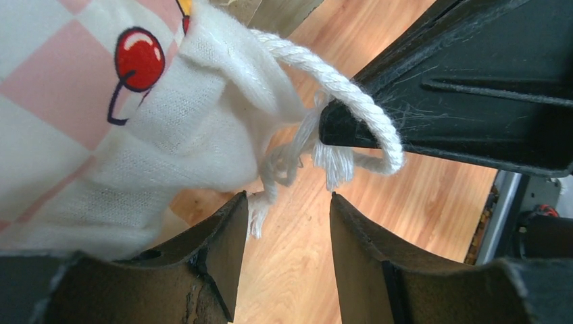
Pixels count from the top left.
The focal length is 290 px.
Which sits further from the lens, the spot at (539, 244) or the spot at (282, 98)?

the spot at (539, 244)

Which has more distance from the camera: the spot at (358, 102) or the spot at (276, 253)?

the spot at (276, 253)

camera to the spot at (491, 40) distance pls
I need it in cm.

8.1 centimeters

